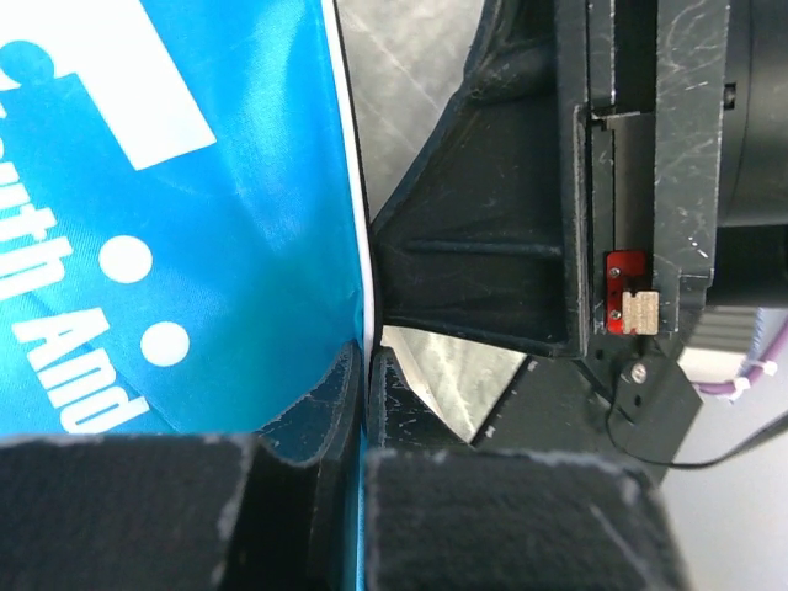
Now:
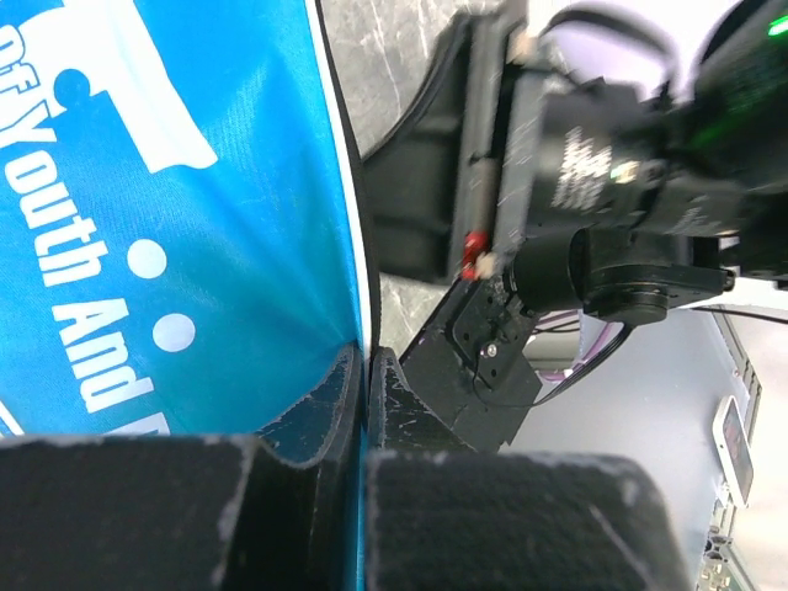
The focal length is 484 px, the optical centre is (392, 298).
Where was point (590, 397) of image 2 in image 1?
[766, 409]
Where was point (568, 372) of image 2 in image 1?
[740, 383]
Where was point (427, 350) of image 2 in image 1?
[542, 377]
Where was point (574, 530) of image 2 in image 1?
on the gripper
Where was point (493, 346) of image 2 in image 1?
[640, 367]
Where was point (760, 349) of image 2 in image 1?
out of view
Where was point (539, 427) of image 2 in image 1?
[696, 463]
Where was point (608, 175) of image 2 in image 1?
out of view
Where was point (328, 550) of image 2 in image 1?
on the gripper
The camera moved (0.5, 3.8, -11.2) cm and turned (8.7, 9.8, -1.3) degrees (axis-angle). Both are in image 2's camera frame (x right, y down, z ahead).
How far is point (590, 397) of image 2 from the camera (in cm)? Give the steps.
In image 1: (766, 409)
Lens distortion: small
Without the rotation = (766, 409) rotated by (-8.7, -9.8, 1.3) degrees = (658, 480)
Shift in y = 480 − 397 = 83 px
Pixels from centre = 480 − 298 = 182 px
Depth = (focal length × move down − pixels from centre × move ahead) / shift = (484 × 3.8 − 182 × (-11.2)) / 83 = (1839.2 − (-2038.4)) / 83 = 3877.6 / 83 = 46.7 cm
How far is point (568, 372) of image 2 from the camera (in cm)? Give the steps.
In image 1: (740, 383)
Lens distortion: small
Without the rotation = (740, 383) rotated by (-8.7, -9.8, 1.3) degrees = (635, 456)
Shift in y = 456 − 372 = 84 px
Pixels from centre = 456 − 298 = 158 px
Depth = (focal length × move down − pixels from centre × move ahead) / shift = (484 × 3.8 − 158 × (-11.2)) / 84 = (1839.2 − (-1769.6)) / 84 = 3608.8 / 84 = 43.0 cm
